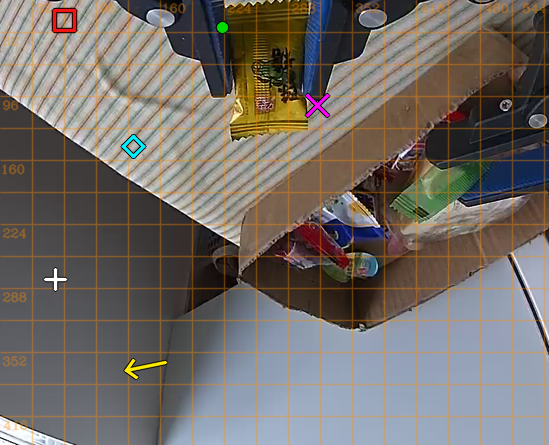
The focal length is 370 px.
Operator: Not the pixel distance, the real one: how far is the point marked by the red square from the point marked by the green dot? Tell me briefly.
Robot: Close to 18 centimeters.
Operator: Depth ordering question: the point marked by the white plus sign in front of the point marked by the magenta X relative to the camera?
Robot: no
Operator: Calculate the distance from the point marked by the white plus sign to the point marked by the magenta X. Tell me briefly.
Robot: Close to 57 centimeters.
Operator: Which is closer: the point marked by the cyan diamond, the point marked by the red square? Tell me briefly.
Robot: The point marked by the red square is closest.
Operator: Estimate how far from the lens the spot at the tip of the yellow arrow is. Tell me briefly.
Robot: It's roughly 59 centimeters from the lens.
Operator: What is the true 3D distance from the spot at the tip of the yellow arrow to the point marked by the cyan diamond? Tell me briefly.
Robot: Approximately 50 centimeters.
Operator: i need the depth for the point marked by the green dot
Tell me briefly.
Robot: 9 centimeters from the camera.
